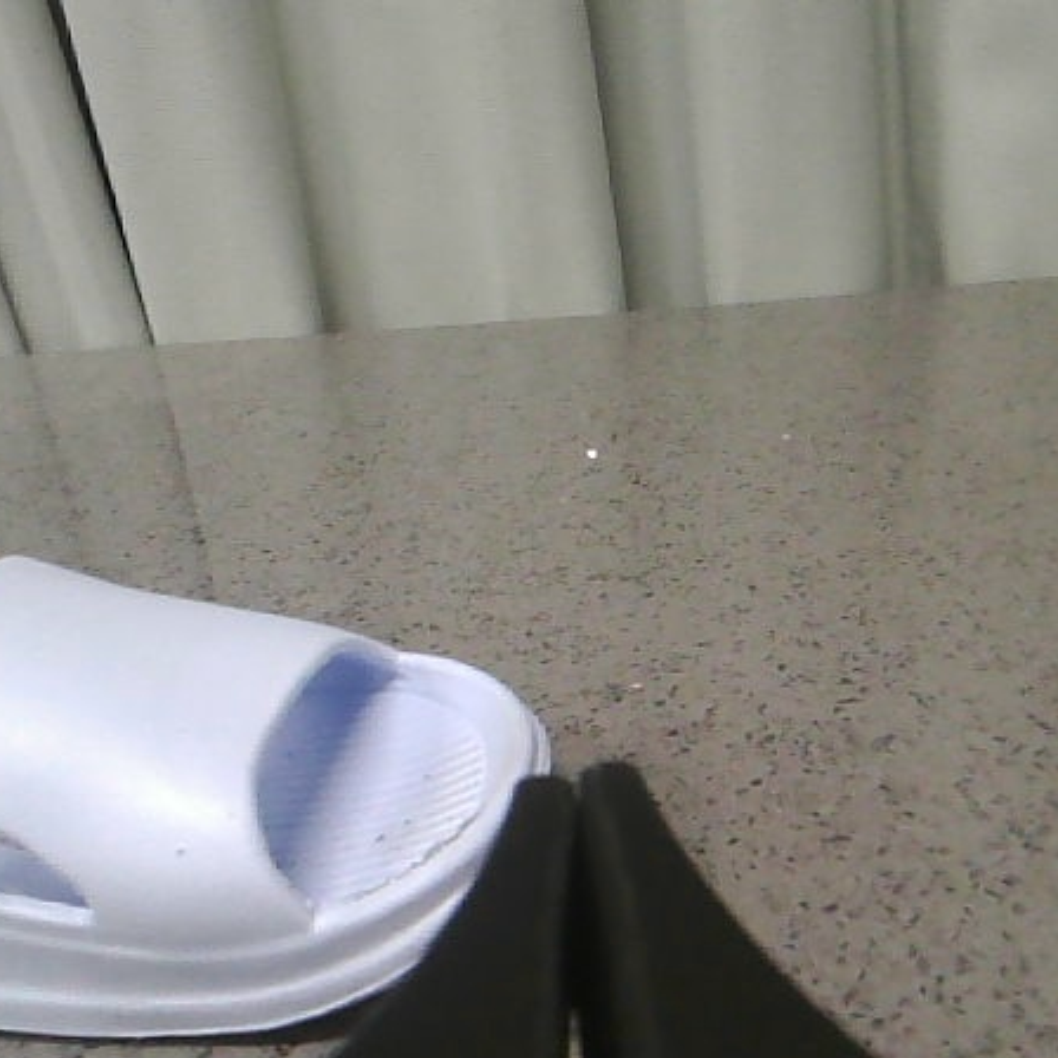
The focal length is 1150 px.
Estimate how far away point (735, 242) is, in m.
0.603
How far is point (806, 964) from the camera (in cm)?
20.3
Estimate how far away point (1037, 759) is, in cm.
24.8
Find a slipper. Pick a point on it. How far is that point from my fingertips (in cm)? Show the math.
Where the fingertips would meet: at (587, 855), depth ≈ 11.7 cm
Slipper: at (116, 813), depth ≈ 19.5 cm
Forward = object depth − fingertip depth = 19.5 − 11.7 = 7.8 cm
Right of the fingertips ≈ -7.8 cm
Down from the fingertips ≈ 1.4 cm
Distance = √(forward² + right² + down²) = √(7.8² + (-7.8)² + 1.4²) = 11.1 cm
